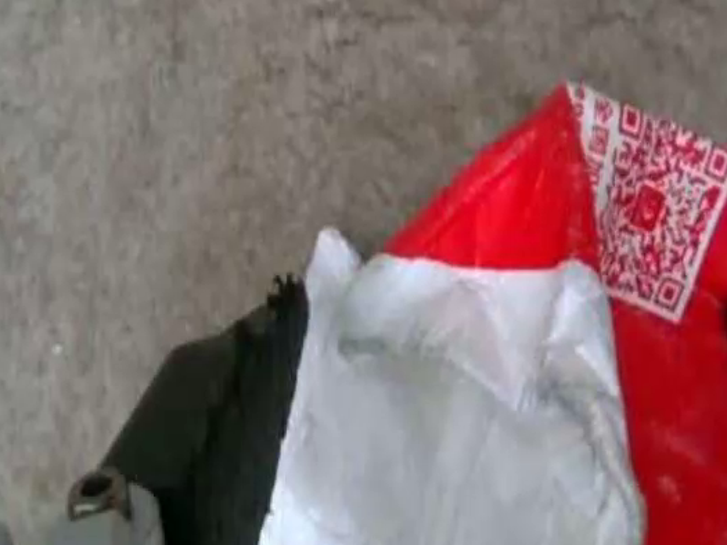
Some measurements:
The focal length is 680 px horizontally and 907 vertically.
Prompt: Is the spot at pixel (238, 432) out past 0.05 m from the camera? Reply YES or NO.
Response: YES

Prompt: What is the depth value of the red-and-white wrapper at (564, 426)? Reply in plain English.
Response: It's roughly 0.122 m from the lens.

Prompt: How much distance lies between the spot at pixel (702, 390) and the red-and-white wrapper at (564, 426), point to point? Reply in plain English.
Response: The distance is about 0.028 m.

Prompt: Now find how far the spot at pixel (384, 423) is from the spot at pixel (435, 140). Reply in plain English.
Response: Looks like 0.044 m.

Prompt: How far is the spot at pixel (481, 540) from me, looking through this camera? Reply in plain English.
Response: Roughly 0.126 m.

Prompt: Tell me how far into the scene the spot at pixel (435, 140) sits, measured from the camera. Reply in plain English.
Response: Maybe 0.138 m.

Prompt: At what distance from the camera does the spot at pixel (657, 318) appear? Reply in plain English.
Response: The spot at pixel (657, 318) sits about 0.124 m away.

